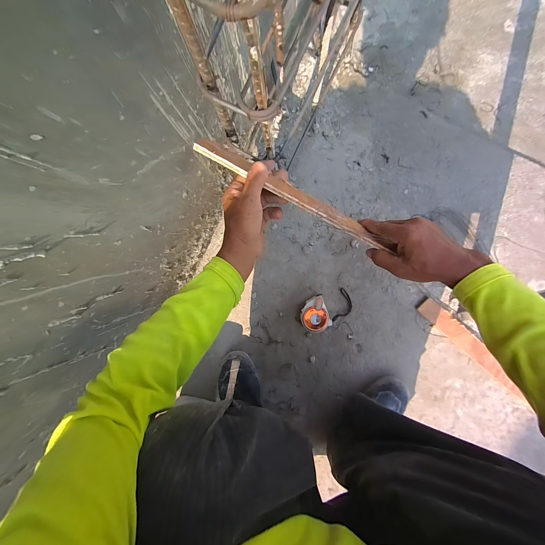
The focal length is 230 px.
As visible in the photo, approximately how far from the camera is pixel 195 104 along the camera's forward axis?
285mm

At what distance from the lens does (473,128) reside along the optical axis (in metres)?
0.51

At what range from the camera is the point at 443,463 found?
24.6 centimetres

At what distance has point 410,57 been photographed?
0.52 m

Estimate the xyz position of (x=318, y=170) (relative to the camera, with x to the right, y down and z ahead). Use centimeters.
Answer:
(10.5, -23.4, 53.1)

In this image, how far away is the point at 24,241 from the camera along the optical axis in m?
0.18

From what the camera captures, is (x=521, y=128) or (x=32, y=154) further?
(x=521, y=128)

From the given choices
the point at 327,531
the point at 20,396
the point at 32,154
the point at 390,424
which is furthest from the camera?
the point at 390,424

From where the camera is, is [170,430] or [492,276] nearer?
[170,430]

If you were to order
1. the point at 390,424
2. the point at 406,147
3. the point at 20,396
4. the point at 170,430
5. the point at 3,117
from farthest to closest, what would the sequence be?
the point at 406,147 → the point at 390,424 → the point at 20,396 → the point at 170,430 → the point at 3,117

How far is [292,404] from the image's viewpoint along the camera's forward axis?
56.8cm

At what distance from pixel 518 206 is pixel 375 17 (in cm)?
53.4

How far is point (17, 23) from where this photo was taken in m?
0.12

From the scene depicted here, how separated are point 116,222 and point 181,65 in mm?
178

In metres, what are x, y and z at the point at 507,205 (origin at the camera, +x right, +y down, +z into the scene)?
(0.514, -0.146, 0.504)

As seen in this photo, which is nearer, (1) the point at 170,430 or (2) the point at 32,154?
(2) the point at 32,154

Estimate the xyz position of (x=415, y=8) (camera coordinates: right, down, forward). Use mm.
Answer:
(325, -602, 524)

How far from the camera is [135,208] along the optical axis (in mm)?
276

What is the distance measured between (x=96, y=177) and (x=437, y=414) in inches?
30.21

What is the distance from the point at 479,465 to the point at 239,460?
0.24 metres

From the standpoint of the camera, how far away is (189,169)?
0.34m

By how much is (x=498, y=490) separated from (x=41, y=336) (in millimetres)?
453

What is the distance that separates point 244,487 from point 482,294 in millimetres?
318
